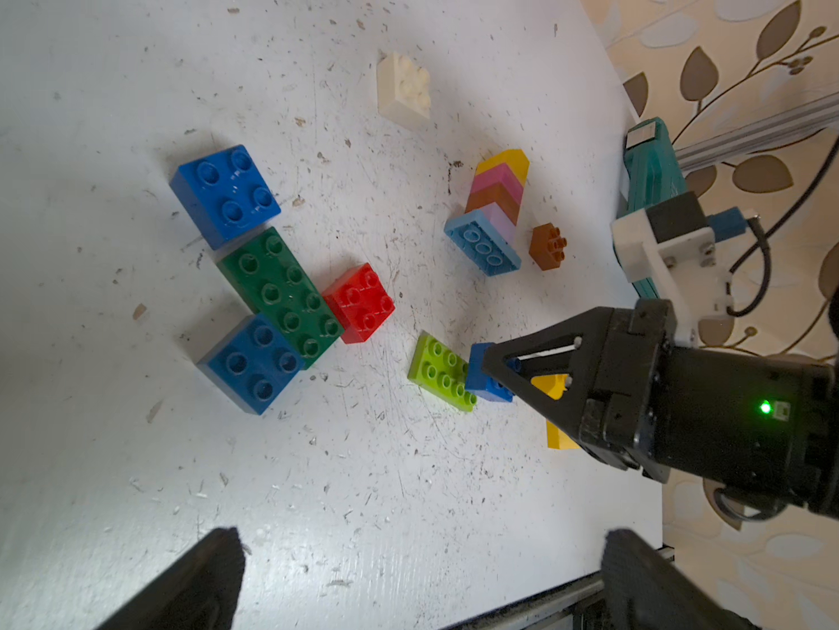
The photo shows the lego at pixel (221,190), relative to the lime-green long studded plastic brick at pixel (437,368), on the left.
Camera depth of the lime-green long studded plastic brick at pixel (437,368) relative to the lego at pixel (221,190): farther.
